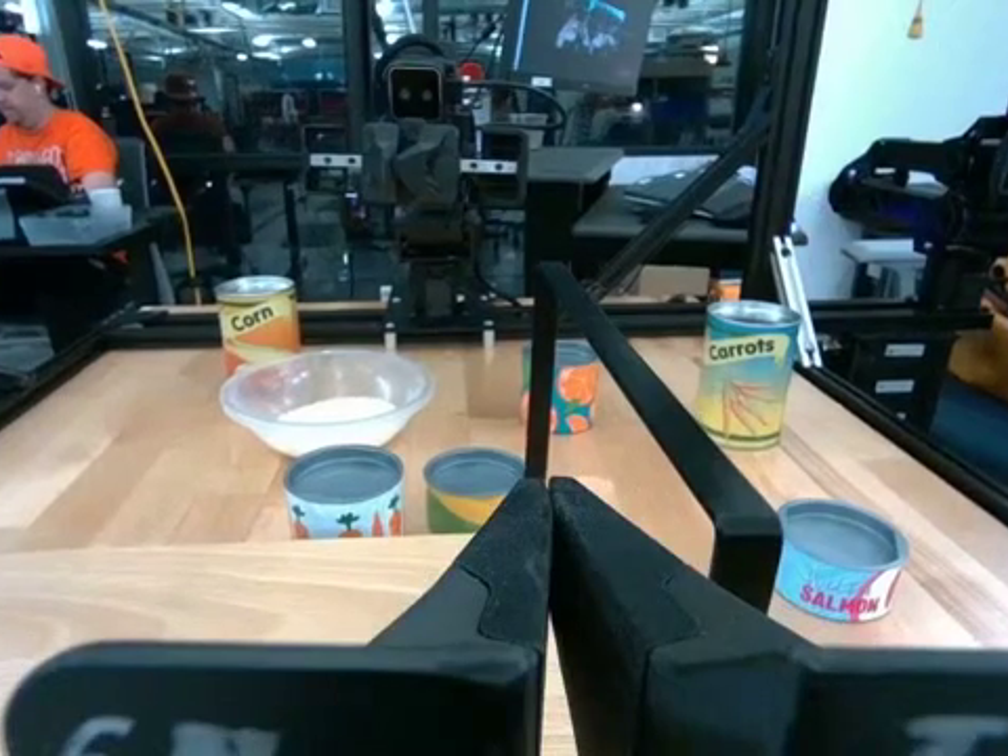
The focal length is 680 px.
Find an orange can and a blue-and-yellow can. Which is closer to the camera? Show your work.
Orange can: pixel (259, 316), depth ≈ 57.8 cm
Blue-and-yellow can: pixel (750, 349), depth ≈ 48.4 cm
Comparison: 48.4 < 57.8
Closer: blue-and-yellow can
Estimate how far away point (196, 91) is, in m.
3.262
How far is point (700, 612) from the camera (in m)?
0.064
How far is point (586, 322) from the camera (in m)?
0.205
